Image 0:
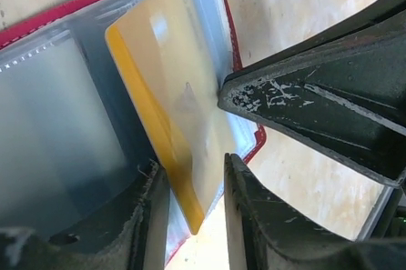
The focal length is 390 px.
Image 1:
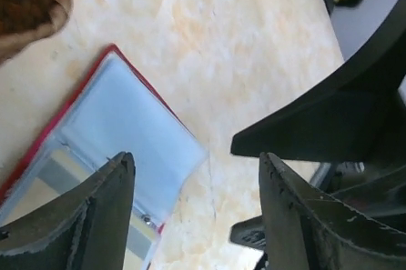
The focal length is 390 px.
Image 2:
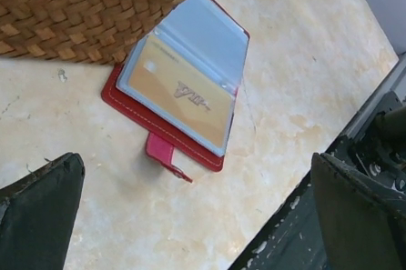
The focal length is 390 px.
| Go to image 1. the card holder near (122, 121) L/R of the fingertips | Left |
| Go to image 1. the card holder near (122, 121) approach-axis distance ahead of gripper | 71 mm |
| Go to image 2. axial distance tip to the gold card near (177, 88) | 115 mm |
